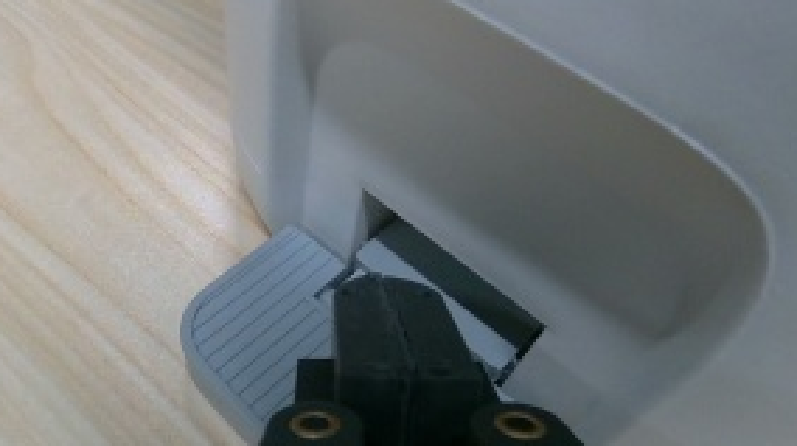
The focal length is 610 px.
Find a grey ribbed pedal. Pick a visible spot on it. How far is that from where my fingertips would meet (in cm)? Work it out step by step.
Where the fingertips would meet: at (375, 335), depth ≈ 11.2 cm
Grey ribbed pedal: at (256, 318), depth ≈ 11.5 cm
Ahead = object depth - fingertip depth = 11.5 - 11.2 = 0.3 cm
Right of the fingertips ≈ -2.2 cm
Down from the fingertips ≈ -0.3 cm
Straight-line distance = √(ahead² + right² + down²) = √(0.3² + (-2.2)² + (-0.3)²) = 2.2 cm
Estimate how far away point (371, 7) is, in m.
0.076
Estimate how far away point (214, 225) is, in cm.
14.3
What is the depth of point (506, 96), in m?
0.071
